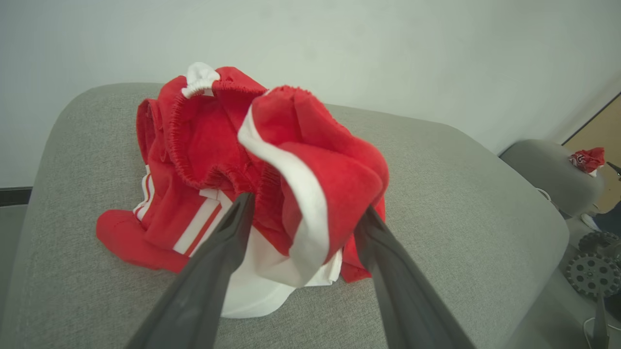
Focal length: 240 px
Estimate the camera's range to point (310,75).
[A] 80.2 cm [B] 51.1 cm [C] 20.8 cm [D] 32.6 cm
[B] 51.1 cm
Let me know the depth of point (410,34).
[A] 25.7 cm [B] 50.8 cm [C] 13.0 cm [D] 100.6 cm
[B] 50.8 cm
what is distance between point (388,105) and point (571,301)
[A] 25.4 cm [B] 11.7 cm [C] 55.4 cm [D] 120.6 cm
[D] 120.6 cm
how far away is point (284,55) from the camera in this shot
[A] 46.1 cm [B] 26.3 cm [C] 81.1 cm
[A] 46.1 cm
What's the camera's distance to point (571,301)?
[A] 96.0 cm [B] 34.0 cm [C] 57.1 cm [D] 20.2 cm
[A] 96.0 cm
Between point (139,218) and point (570,294), which is at greater depth?
[A] point (570,294) [B] point (139,218)
[A] point (570,294)
